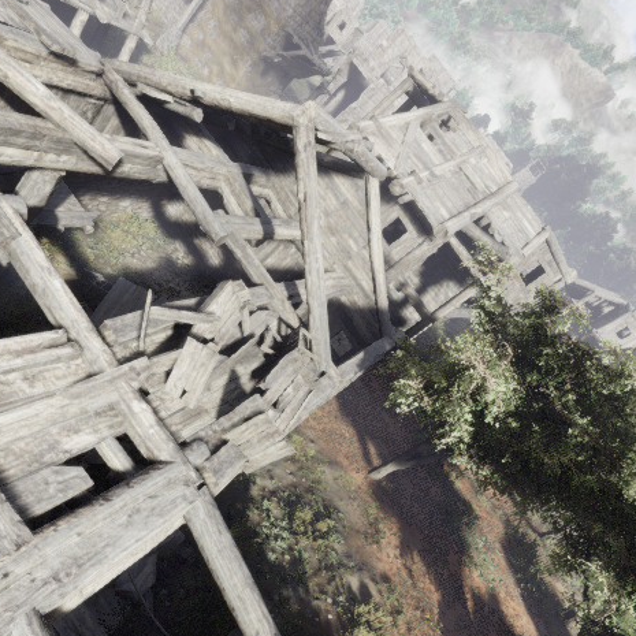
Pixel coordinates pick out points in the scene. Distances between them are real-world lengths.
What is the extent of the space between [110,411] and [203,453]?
1.36 meters

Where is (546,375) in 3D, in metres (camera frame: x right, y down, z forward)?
(5.42, 1.38, 10.14)

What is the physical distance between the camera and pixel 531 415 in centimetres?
1051

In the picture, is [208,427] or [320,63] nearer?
[208,427]

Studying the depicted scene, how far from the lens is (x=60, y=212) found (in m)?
11.2

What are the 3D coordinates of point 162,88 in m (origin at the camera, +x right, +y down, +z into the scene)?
(-3.47, -5.11, 10.33)

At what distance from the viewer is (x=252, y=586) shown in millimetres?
5728

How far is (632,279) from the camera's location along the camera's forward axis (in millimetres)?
67342

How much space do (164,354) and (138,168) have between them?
5558mm

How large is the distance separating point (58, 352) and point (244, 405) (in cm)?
252

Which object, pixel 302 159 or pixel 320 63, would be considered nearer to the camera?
pixel 302 159

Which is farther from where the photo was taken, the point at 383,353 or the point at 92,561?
the point at 383,353

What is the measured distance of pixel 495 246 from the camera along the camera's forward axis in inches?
700

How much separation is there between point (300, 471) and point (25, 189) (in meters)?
8.82

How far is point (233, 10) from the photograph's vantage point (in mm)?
29465

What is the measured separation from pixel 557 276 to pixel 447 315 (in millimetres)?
5000

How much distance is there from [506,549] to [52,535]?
16240 mm

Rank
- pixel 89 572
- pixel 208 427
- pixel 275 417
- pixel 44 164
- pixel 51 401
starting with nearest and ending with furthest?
pixel 89 572 < pixel 51 401 < pixel 208 427 < pixel 275 417 < pixel 44 164

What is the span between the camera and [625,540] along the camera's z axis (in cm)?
799

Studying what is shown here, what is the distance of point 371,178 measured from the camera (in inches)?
529

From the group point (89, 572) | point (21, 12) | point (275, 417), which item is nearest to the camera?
point (89, 572)

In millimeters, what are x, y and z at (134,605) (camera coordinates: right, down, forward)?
(-3078, 4846, 7114)

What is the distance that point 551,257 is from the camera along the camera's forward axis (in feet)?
63.1
